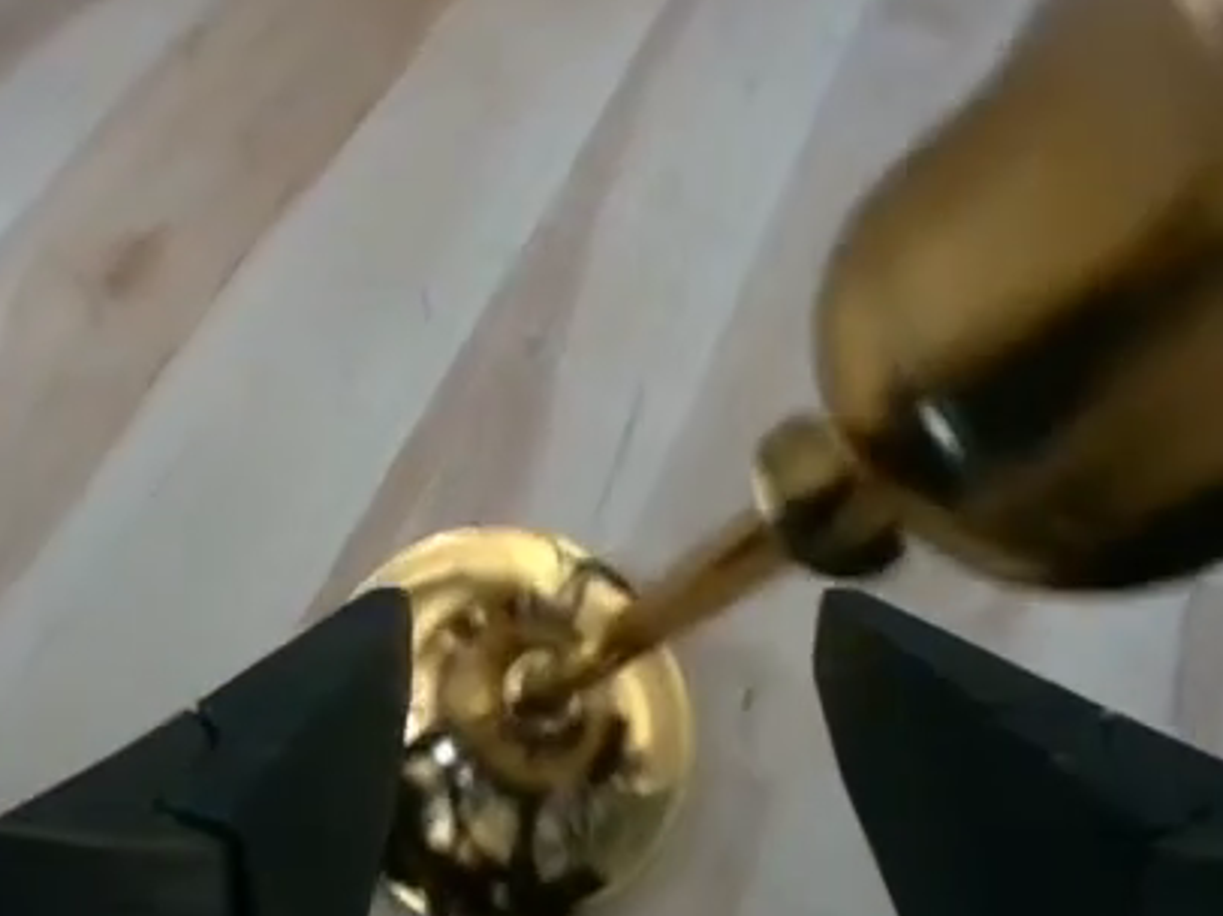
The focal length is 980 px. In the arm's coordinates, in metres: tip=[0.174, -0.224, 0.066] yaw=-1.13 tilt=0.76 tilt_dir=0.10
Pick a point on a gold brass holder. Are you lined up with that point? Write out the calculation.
Gold brass holder: pixel (543, 784)
Spot straight below the gripper: (497, 685)
Gap right in the image ≈ 0.008 m
Gap up in the image ≈ -0.015 m
Image right, in the arm's axes = (cos(yaw), sin(yaw)) = (cos(-1.13), sin(-1.13)) = (0.427, -0.904)
Image up, in the arm's axes = (-sin(yaw), cos(yaw)) = (0.904, 0.427)
Move = gap right · image right + gap up · image up = 0.008 · (0.427, -0.904) + (-0.015) · (0.904, 0.427) = (-0.010, -0.014) m
Target = tip + move = (0.174, -0.224) + (-0.010, -0.014) = (0.164, -0.238) m
Length of the move = √((-0.010)² + (-0.014)²) = 0.017 m
Lined up (within 0.02 m)? 0.017 < 0.02, so yes
